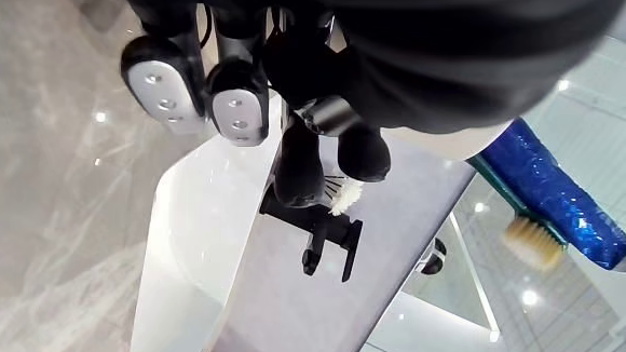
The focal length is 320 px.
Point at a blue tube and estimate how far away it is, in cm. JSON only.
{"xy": [529, 168], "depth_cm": 13.8}
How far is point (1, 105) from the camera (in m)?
0.072
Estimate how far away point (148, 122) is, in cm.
13.3
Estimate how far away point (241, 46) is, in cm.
8.7
